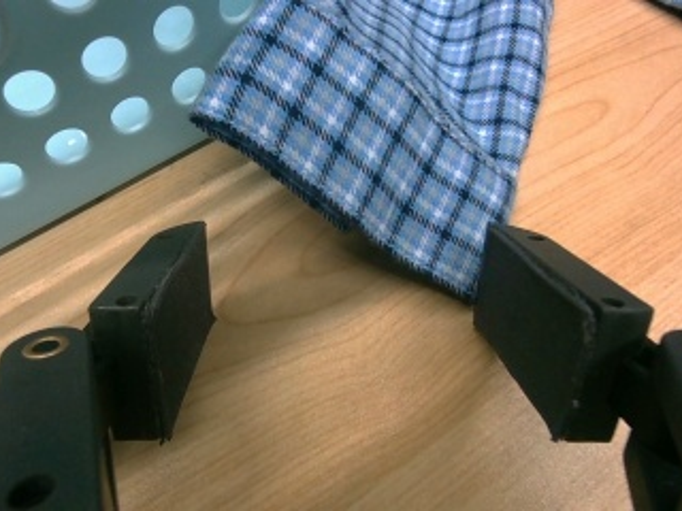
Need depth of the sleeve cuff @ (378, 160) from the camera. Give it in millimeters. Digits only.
106
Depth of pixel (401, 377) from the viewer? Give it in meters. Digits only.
0.105
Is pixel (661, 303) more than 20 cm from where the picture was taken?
no
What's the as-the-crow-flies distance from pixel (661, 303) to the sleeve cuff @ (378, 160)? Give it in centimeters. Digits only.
7.8
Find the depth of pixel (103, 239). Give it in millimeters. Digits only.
115
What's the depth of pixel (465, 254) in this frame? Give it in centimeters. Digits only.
10.6
